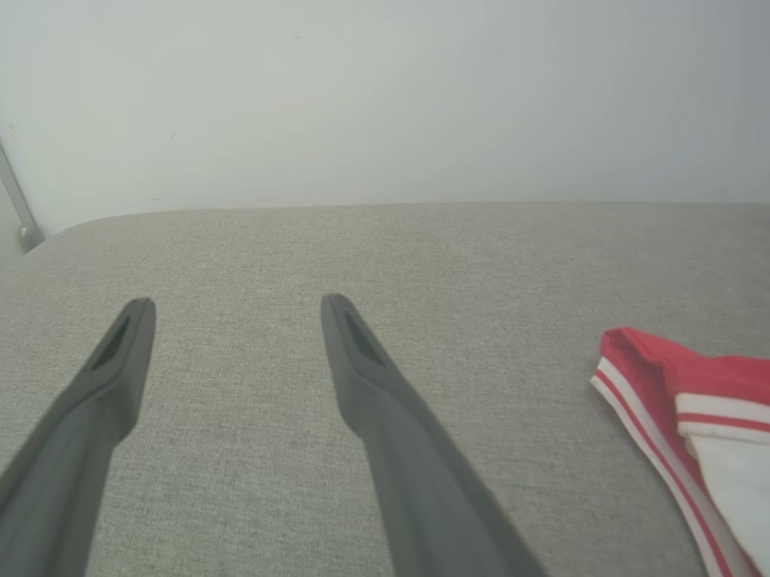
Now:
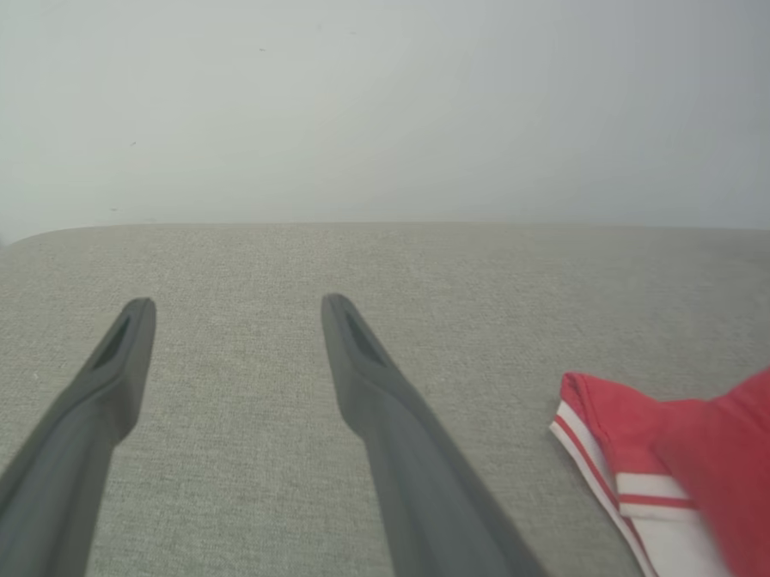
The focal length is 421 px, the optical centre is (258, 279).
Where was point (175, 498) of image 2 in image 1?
[233, 443]
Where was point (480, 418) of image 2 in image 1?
[520, 377]
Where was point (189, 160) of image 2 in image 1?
[227, 149]
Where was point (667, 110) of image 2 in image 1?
[714, 85]
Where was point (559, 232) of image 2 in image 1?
[600, 208]
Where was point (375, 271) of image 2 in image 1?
[413, 247]
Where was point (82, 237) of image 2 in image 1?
[129, 222]
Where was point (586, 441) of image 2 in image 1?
[626, 392]
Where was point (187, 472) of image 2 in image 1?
[243, 421]
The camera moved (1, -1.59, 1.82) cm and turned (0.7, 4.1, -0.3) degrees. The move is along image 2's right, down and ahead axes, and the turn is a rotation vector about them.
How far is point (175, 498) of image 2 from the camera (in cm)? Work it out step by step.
In image 1: (233, 443)
Lens distortion: small
Corrected for the turn = (233, 443) rotated by (-0.7, -4.1, 0.3) degrees = (202, 450)
Shift in y = 450 − 498 = -48 px
Pixels from centre = 450 − 279 = 171 px
Depth = (focal length × move down − pixels from centre × move ahead) ÷ shift = (421 × (-1.59) − 171 × 1.82) ÷ (-48) = (-669.39 − 311.22) ÷ (-48) = -980.61 ÷ (-48) = 20.4 cm
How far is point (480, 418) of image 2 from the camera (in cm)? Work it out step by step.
In image 1: (520, 377)
Lens distortion: small
Corrected for the turn = (520, 377) rotated by (-0.7, -4.1, 0.3) degrees = (480, 380)
Shift in y = 380 − 418 = -38 px
Pixels from centre = 380 − 279 = 101 px
Depth = (focal length × move down − pixels from centre × move ahead) ÷ shift = (421 × (-1.59) − 101 × 1.82) ÷ (-38) = (-669.39 − 183.82) ÷ (-38) = -853.21 ÷ (-38) = 22.5 cm
